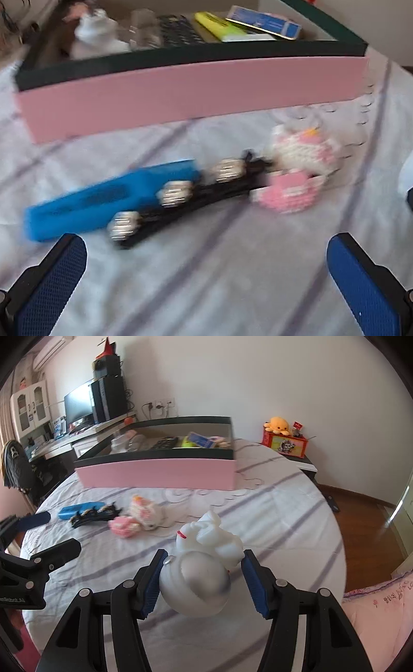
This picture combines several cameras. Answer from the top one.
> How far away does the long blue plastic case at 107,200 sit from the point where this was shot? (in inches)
5.8 in
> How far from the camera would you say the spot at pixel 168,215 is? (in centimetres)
14.4 cm
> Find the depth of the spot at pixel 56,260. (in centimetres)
8.5 cm
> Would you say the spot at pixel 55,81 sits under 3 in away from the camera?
no
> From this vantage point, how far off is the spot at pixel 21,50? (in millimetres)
885 mm
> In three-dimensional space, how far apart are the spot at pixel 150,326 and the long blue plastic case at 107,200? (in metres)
0.069 m
